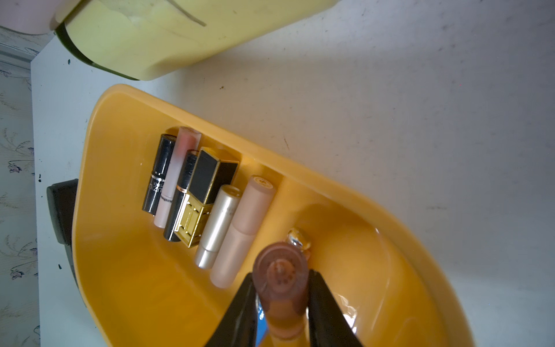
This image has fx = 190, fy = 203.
Please tell me whether the spot at (117,38) or the spot at (471,266) is farther from the camera. Answer in JSON.

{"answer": "spot at (117,38)"}

Of the spot at (288,68) and the spot at (392,101), which one is farther from the camera? Answer in JSON.

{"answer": "spot at (288,68)"}

how far the spot at (471,266) from the spot at (392,101)
I need it in cm. Answer in JSON.

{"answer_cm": 9.0}

Distance between the spot at (288,68) and the spot at (117,38) please
I need it in cm. Answer in JSON.

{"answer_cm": 12.0}

How far off is the spot at (190,48) from whoever took this picture, in cm? Answer in JSON.

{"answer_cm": 14.1}

Find out if the spot at (394,308) is farther than 6.6 cm from the camera
Answer in JSON.

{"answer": true}

what is distance between the spot at (316,277) and the spot at (394,308)
I need it in cm. Answer in JSON.

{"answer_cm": 6.3}

is the spot at (316,277) closer than 4 cm to the camera
Answer in JSON.

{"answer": false}

